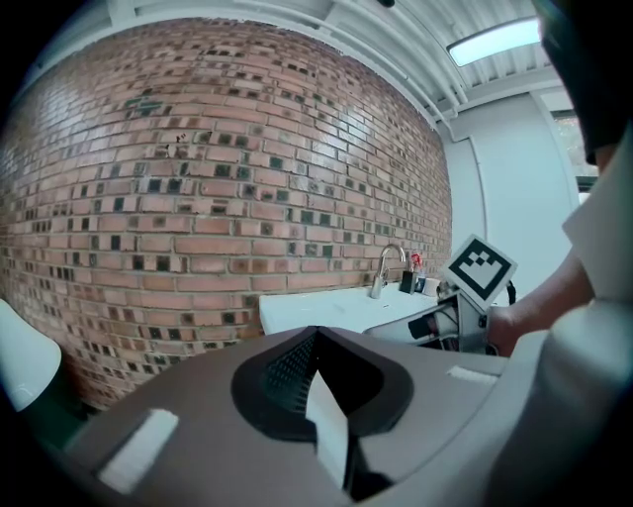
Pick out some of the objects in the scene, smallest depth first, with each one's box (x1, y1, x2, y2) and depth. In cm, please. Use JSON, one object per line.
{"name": "white sink", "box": [259, 283, 436, 334], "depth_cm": 53.6}
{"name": "silver faucet", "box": [370, 244, 406, 299], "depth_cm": 63.6}
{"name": "white cup", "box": [422, 278, 440, 297], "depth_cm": 72.1}

